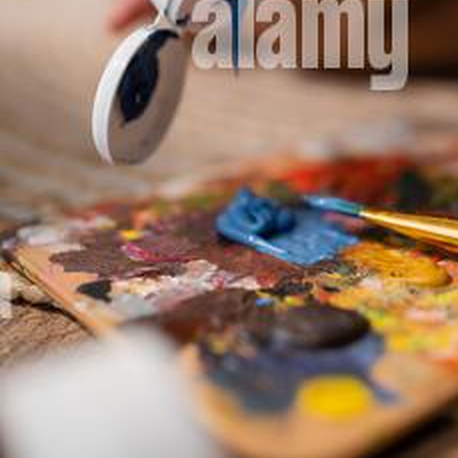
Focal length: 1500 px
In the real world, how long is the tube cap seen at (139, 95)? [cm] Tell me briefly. 3.7 cm or so.
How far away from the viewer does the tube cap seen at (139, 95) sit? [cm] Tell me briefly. Maybe 37.7 cm.
